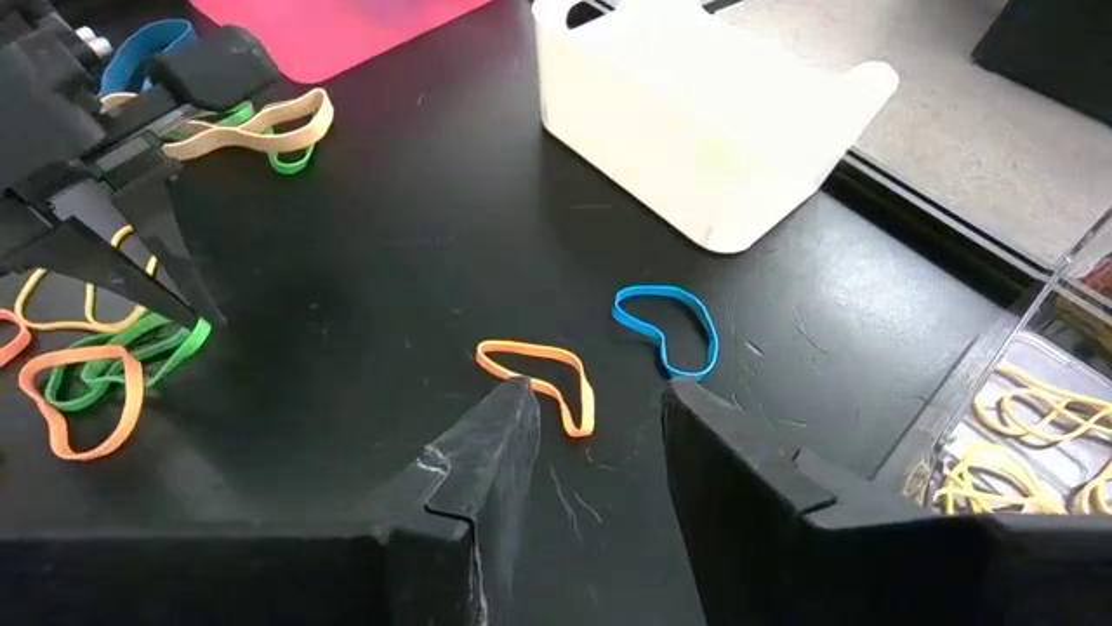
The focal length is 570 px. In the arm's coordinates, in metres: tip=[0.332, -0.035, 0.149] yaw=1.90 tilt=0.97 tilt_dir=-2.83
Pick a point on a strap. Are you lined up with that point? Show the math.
Strap: at (643, 289)
Where the gripper would land if it went straight down: (569, 568)
Offset right in the image: about 0.044 m
Offset up in the image: about 0.147 m
Image right, in the arm's axes = (cos(yaw), sin(yaw)) = (cos(1.90), sin(1.90)) = (-0.323, 0.946)
Image up, in the arm's axes = (-sin(yaw), cos(yaw)) = (-0.946, -0.323)
Move = offset right * image right + offset up * image up = 0.044 * (-0.323, 0.946) + 0.147 * (-0.946, -0.323) = (-0.153, -0.006) m
New position = tip + move = (0.332, -0.035) + (-0.153, -0.006) = (0.179, -0.041) m
Distance to move = sqrt((-0.153)^2 + (-0.006)^2) = 0.153 m
Lined up (within 0.02 m)? 0.153 >= 0.02, so no
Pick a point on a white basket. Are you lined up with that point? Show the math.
White basket: at (716, 124)
Where the gripper would land if it went straight down: (569, 568)
Offset right in the image: about 0.073 m
Offset up in the image: about 0.192 m
Image right, in the arm's axes = (cos(yaw), sin(yaw)) = (cos(1.90), sin(1.90)) = (-0.323, 0.946)
Image up, in the arm's axes = (-sin(yaw), cos(yaw)) = (-0.946, -0.323)
Move = offset right * image right + offset up * image up = 0.073 * (-0.323, 0.946) + 0.192 * (-0.946, -0.323) = (-0.205, 0.007) m
New position = tip + move = (0.332, -0.035) + (-0.205, 0.007) = (0.127, -0.028) m
Distance to move = sqrt((-0.205)^2 + 0.007^2) = 0.205 m
Lined up (within 0.02 m)? 0.205 >= 0.02, so no
